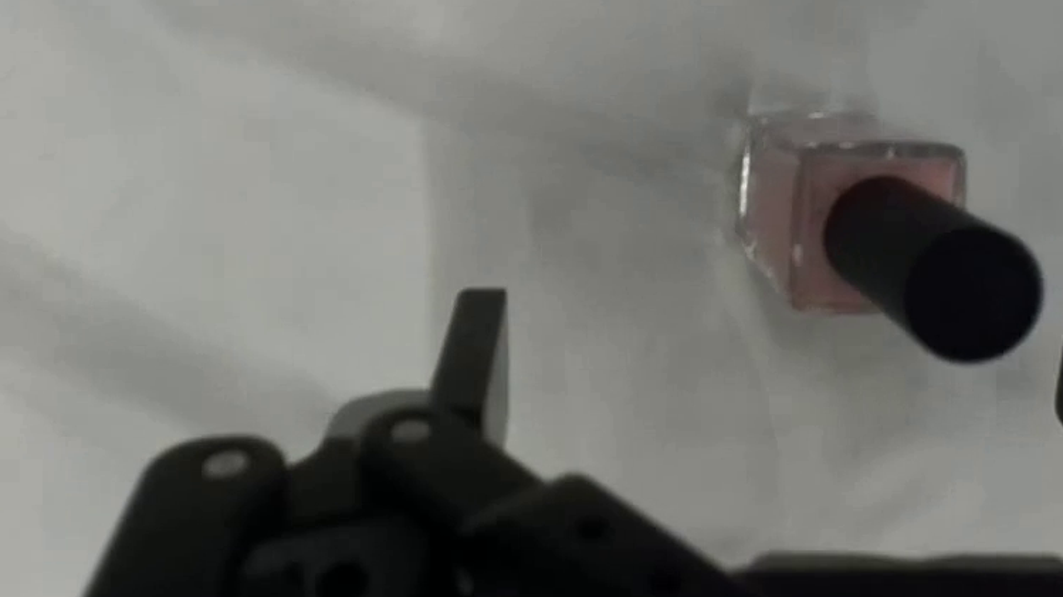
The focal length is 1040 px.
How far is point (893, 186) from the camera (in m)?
0.152
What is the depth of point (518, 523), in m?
0.092
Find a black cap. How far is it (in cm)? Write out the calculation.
Location: (937, 265)
Endpoints: (902, 326), (961, 210)
Size in the image = √((961 − 902)² + (326 − 210)²) = 130 px
Physical size ≈ 1.7 cm
Depth = focal length × physical size ÷ size in the image = 1040 × 1.7 ÷ 130 = 13.6 cm
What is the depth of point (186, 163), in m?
0.199
